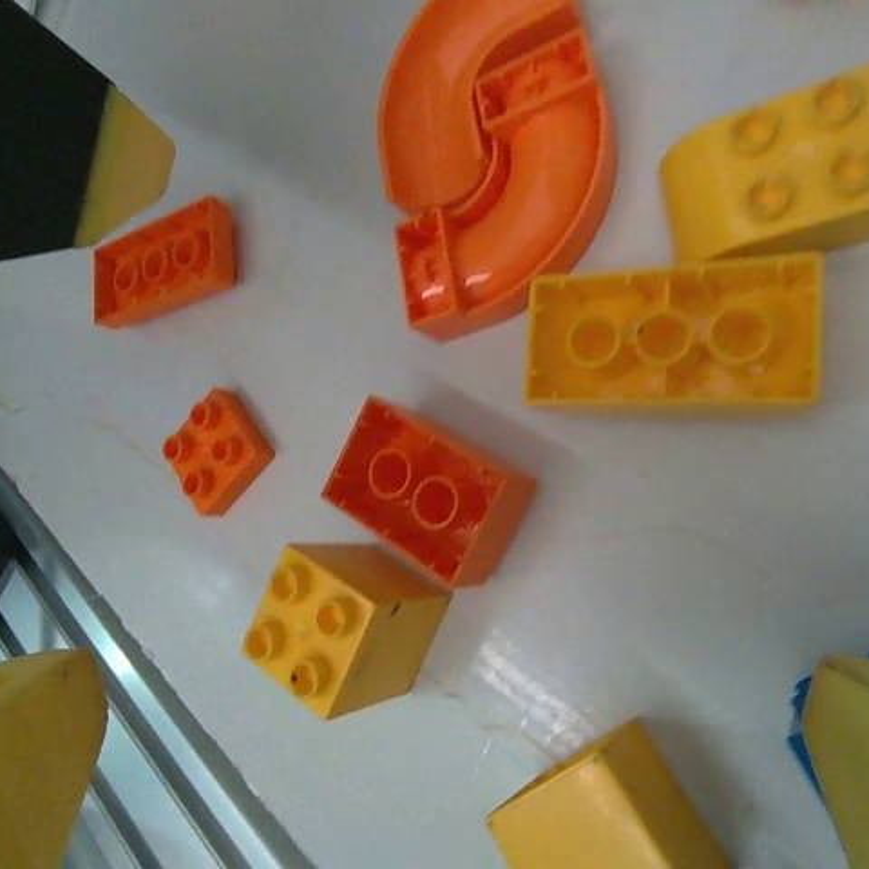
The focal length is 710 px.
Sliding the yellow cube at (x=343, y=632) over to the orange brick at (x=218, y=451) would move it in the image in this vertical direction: up.
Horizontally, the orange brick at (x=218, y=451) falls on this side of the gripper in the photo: left
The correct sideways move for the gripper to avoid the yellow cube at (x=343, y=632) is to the right.
